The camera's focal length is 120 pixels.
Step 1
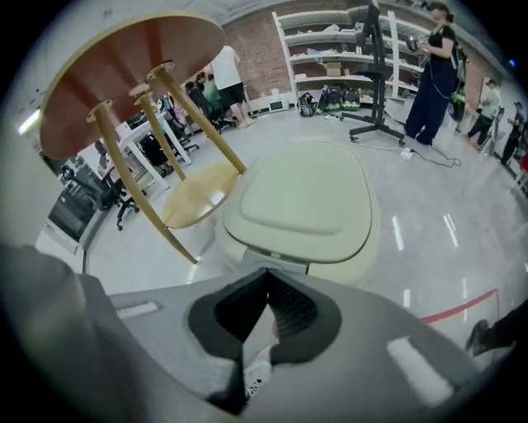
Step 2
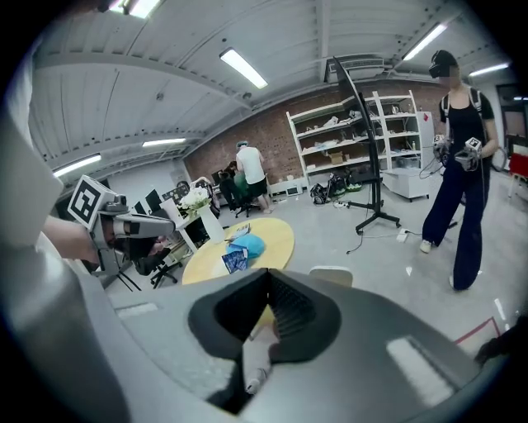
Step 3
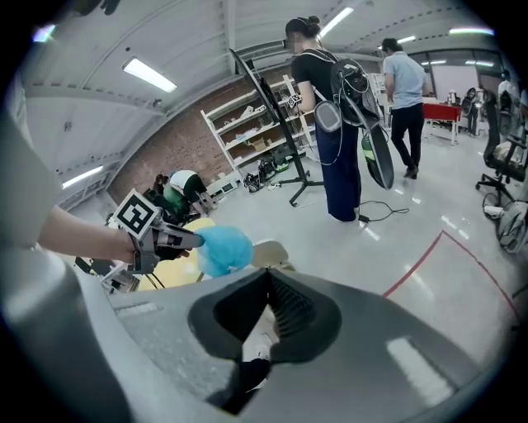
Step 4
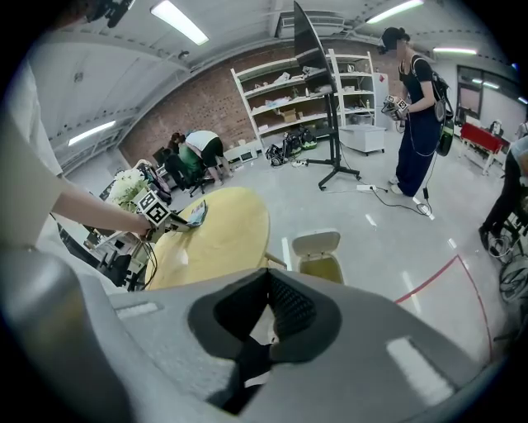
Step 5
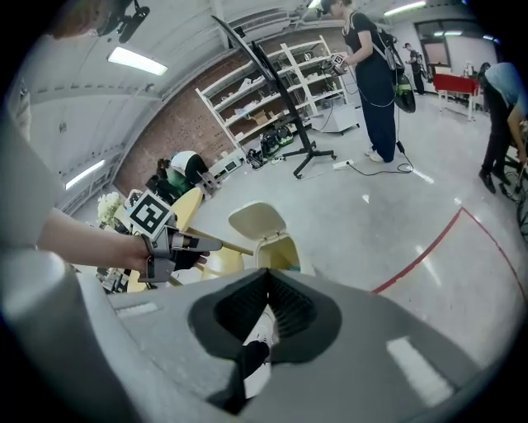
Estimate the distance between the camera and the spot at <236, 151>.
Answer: around 10.4 ft
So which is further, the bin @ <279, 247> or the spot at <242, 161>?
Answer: the spot at <242, 161>
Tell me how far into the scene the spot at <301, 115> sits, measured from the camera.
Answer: around 8.9 ft
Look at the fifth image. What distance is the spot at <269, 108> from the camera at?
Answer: around 8.5 ft
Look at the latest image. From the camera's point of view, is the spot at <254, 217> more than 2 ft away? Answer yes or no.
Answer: no
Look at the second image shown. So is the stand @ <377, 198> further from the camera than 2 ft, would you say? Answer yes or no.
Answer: yes
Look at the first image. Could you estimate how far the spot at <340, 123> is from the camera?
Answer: around 4.1 ft
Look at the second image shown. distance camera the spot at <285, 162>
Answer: around 11.2 ft
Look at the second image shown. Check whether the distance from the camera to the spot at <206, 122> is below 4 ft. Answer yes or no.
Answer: no
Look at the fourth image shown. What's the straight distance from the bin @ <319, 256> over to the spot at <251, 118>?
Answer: around 8.9 ft
